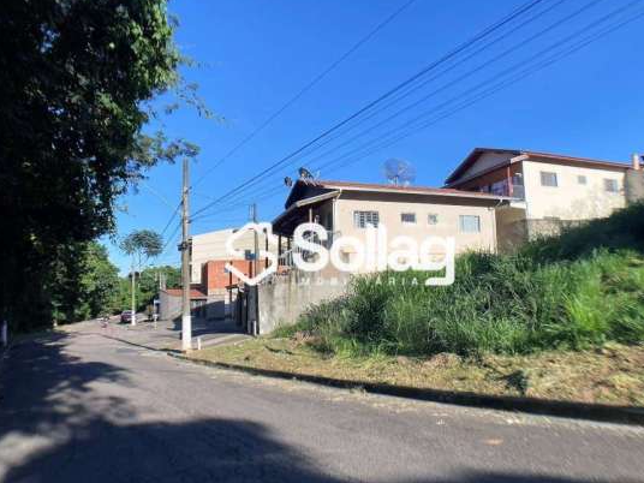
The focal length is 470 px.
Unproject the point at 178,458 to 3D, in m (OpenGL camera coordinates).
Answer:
(-1.48, -2.25, -4.89)

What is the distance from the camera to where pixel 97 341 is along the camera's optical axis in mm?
27647

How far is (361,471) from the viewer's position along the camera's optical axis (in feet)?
13.8

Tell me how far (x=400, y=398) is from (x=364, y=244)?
15001mm

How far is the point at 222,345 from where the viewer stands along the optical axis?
18.5 m

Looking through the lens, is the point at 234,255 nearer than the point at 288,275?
No

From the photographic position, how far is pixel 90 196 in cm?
1154

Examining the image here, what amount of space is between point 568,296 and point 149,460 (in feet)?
23.0

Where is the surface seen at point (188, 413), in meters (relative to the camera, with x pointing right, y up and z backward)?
(-2.01, -2.60, -7.12)

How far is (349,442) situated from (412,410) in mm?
1777

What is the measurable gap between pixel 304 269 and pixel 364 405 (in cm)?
1259

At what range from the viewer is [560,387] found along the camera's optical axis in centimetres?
606

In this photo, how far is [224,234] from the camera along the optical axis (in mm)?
62873

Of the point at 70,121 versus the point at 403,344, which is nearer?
the point at 70,121

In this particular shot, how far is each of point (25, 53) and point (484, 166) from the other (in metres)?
30.0

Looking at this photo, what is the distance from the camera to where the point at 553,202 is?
29216mm

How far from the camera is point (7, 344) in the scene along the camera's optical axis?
85.4ft

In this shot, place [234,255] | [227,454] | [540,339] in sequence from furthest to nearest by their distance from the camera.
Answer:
[234,255]
[540,339]
[227,454]

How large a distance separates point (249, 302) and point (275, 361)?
921cm

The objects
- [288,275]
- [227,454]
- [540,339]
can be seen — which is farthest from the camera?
[288,275]

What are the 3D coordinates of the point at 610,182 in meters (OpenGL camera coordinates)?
(19.77, 4.05, -31.65)

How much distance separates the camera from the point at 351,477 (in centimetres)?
406

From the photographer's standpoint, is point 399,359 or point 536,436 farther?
point 399,359
